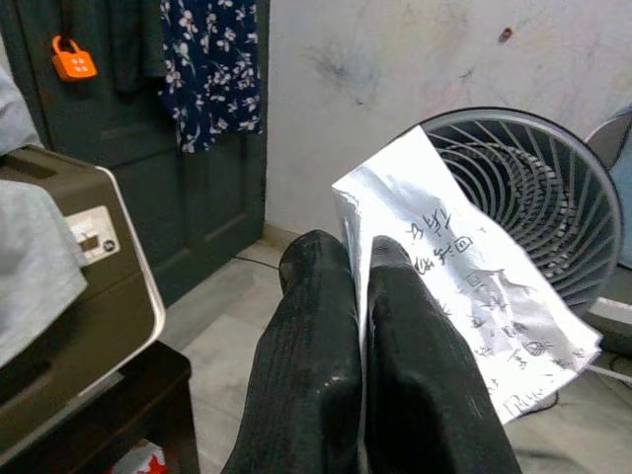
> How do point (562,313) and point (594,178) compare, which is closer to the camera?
Point (562,313)
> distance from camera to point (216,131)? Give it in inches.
Approx. 45.0 inches
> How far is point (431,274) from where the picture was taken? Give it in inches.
Approx. 4.3 inches
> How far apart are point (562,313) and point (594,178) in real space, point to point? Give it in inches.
Approx. 12.7 inches
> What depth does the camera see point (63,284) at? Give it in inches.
Approx. 12.8 inches
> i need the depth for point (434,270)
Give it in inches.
Approx. 4.3 inches
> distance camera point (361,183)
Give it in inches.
Approx. 4.1 inches
